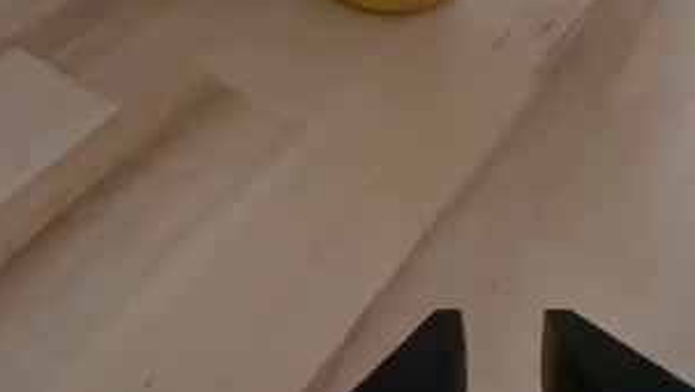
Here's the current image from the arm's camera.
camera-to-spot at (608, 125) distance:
23.4 cm
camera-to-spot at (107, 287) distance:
18.9 cm
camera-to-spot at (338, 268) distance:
19.6 cm
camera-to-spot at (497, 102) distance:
23.8 cm
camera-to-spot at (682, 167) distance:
22.6 cm
